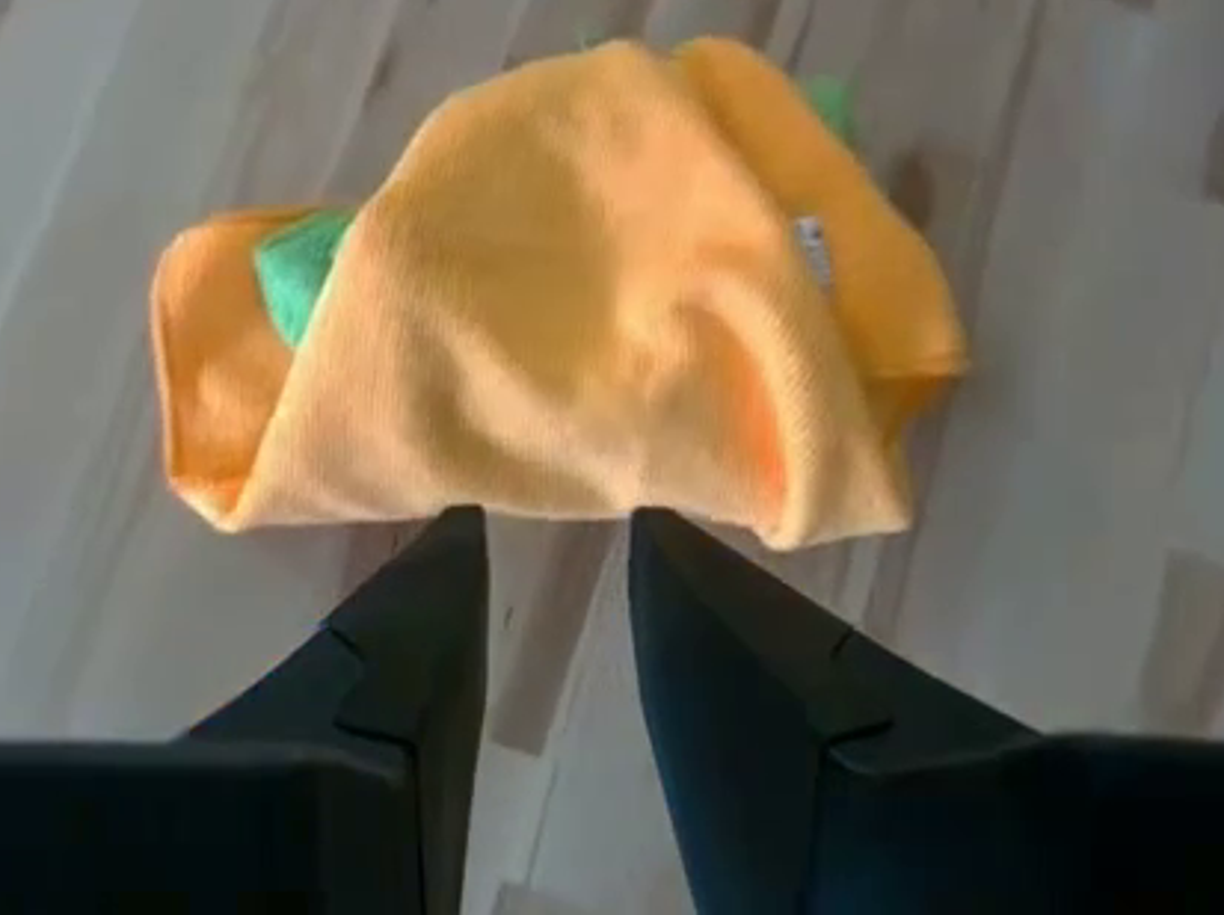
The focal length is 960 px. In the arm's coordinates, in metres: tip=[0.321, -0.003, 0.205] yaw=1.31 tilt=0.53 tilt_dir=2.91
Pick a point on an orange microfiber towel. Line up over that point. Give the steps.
Orange microfiber towel: pixel (582, 353)
Where the gripper would land: (525, 564)
Offset right in the picture ≈ 0.016 m
Offset up in the picture ≈ 0.059 m
Picture right, in the arm's axes = (cos(yaw), sin(yaw)) = (cos(1.31), sin(1.31)) = (0.258, 0.966)
Picture up, in the arm's axes = (-sin(yaw), cos(yaw)) = (-0.966, 0.258)
Move = offset right * picture right + offset up * picture up = 0.016 * (0.258, 0.966) + 0.059 * (-0.966, 0.258) = (-0.053, 0.031) m
Goal = tip + move = (0.321, -0.003) + (-0.053, 0.031) = (0.268, 0.028) m
Distance to move = sqrt((-0.053)^2 + 0.031^2) = 0.061 m
Lined up already (within 0.02 m)? 0.061 >= 0.02, so no
